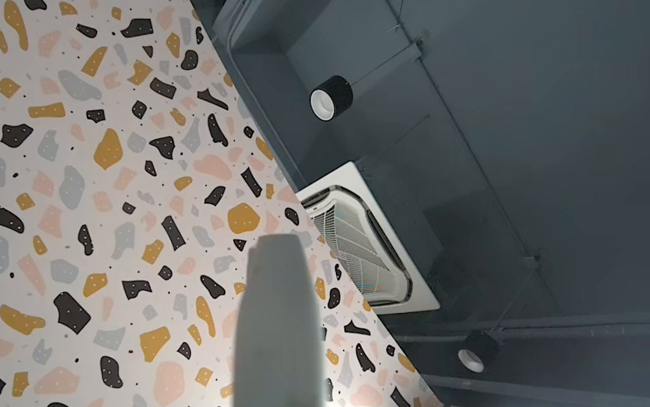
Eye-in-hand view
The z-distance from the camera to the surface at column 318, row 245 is 34.8 inches.
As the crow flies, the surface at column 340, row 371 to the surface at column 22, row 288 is 22.2 inches.
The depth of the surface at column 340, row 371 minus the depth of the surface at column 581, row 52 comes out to -60.3 inches.
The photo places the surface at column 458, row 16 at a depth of 102.7 inches.
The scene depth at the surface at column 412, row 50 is 112.2 inches.
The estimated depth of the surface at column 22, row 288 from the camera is 21.9 inches.
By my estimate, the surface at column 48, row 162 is 24.0 inches from the camera.
